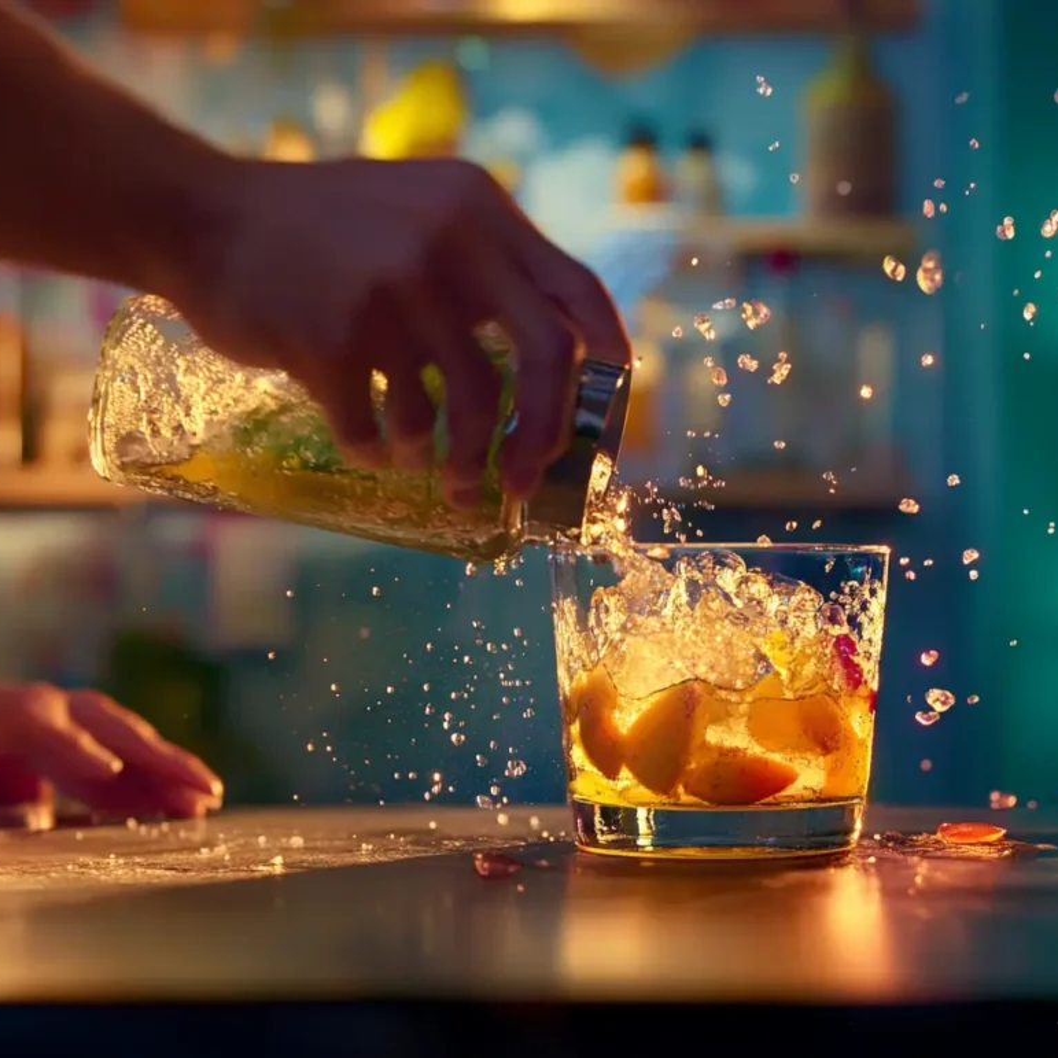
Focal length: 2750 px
1. how long is the yellow fruit near <737, 777> actually, not in the image
Tell me briefly.
1.3 in.
2. Let me know the depth of the yellow fruit near <737, 777>. Tell me briefly.
30.4 in, roughly.
3. I'm curious how long the glass base is. Answer in a sentence.
That's around 3.2 in.
4. For this image, determine the depth of the glass base. Answer in a sentence.
The camera is 30.6 in from the glass base.
